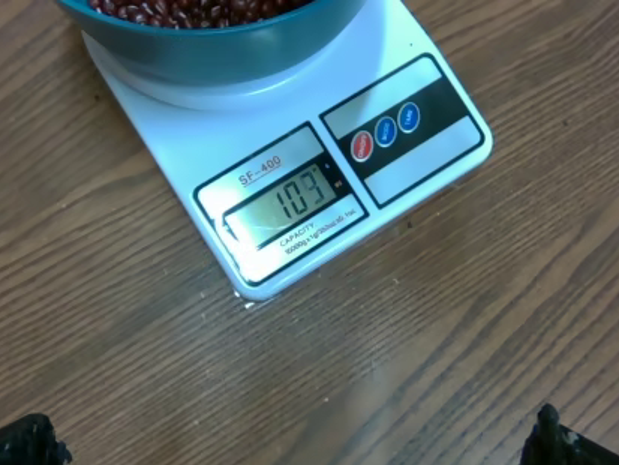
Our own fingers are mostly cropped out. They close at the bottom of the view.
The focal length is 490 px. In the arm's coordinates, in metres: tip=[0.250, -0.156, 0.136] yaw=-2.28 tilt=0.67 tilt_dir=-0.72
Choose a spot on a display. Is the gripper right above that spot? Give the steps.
Display: pixel (302, 194)
Where the gripper would land: (293, 404)
Gap right in the image ≈ 0.003 m
Gap up in the image ≈ 0.098 m
Image right, in the arm's axes = (cos(yaw), sin(yaw)) = (cos(-2.28), sin(-2.28)) = (-0.651, -0.759)
Image up, in the arm's axes = (-sin(yaw), cos(yaw)) = (0.759, -0.651)
Move = gap right * image right + gap up * image up = 0.003 * (-0.651, -0.759) + 0.098 * (0.759, -0.651) = (0.072, -0.066) m
Goal = tip + move = (0.250, -0.156) + (0.072, -0.066) = (0.322, -0.222) m
Distance to move = sqrt(0.072^2 + (-0.066)^2) = 0.098 m
Lined up (within 0.02 m)? 0.098 >= 0.02, so no
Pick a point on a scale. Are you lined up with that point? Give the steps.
Scale: pixel (302, 155)
Where the gripper would land: (293, 404)
Gap right in the image ≈ 0.002 m
Gap up in the image ≈ 0.118 m
Image right, in the arm's axes = (cos(yaw), sin(yaw)) = (cos(-2.28), sin(-2.28)) = (-0.651, -0.759)
Image up, in the arm's axes = (-sin(yaw), cos(yaw)) = (0.759, -0.651)
Move = gap right * image right + gap up * image up = 0.002 * (-0.651, -0.759) + 0.118 * (0.759, -0.651) = (0.088, -0.078) m
Goal = tip + move = (0.250, -0.156) + (0.088, -0.078) = (0.338, -0.234) m
Distance to move = sqrt(0.088^2 + (-0.078)^2) = 0.118 m
Lined up (within 0.02 m)? 0.118 >= 0.02, so no
